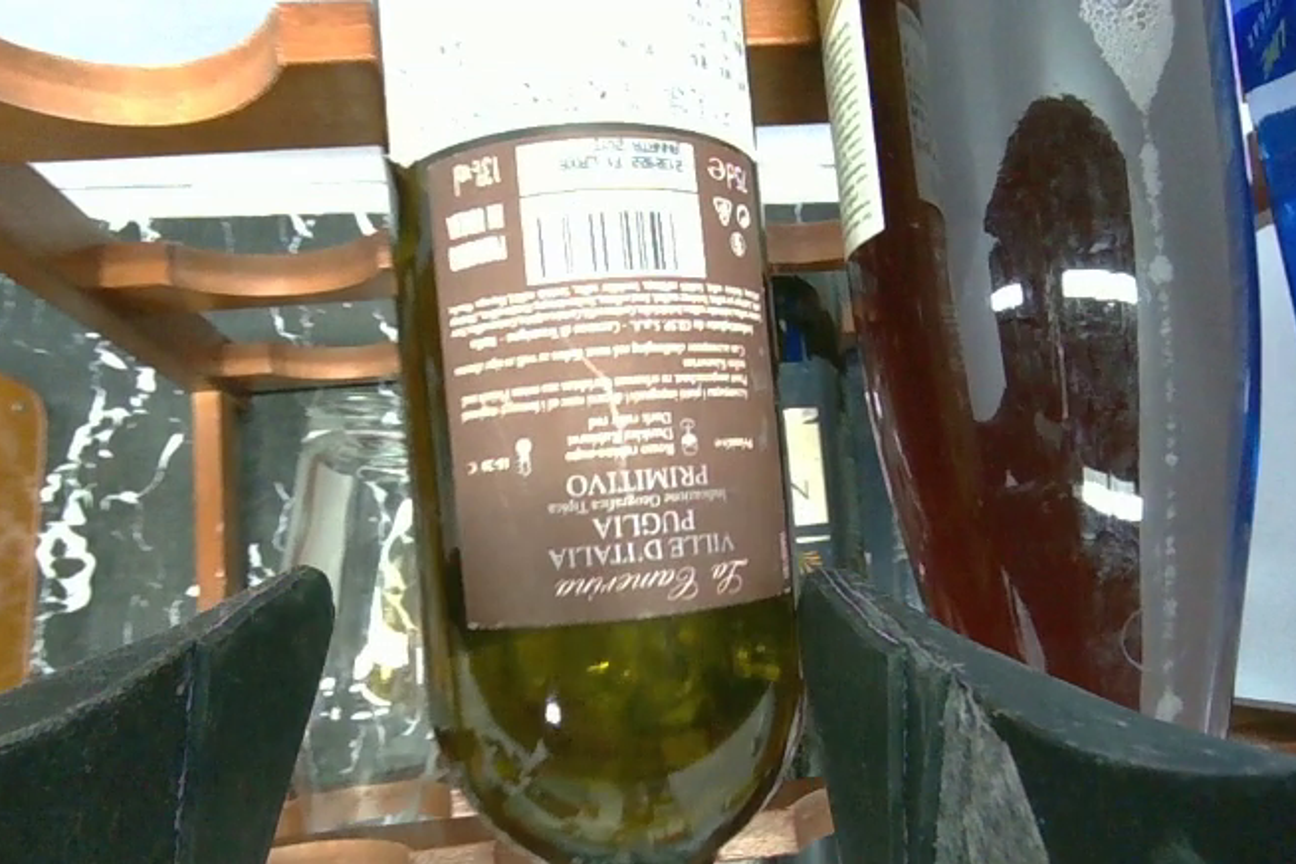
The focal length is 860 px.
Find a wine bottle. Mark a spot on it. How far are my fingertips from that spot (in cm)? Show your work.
Where the fingertips would meet: pixel (564, 586), depth ≈ 14.9 cm
Wine bottle: pixel (569, 123), depth ≈ 13.9 cm
Forward = object depth - fingertip depth = 13.9 - 14.9 = -1.0 cm
Right of the fingertips ≈ 0.1 cm
Down from the fingertips ≈ -7.6 cm
Total distance = √(forward² + right² + down²) = √((-1.0)² + 0.1² + (-7.6)²) = 7.7 cm
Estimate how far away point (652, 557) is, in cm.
13.5
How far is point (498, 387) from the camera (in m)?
0.139
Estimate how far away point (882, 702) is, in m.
0.107
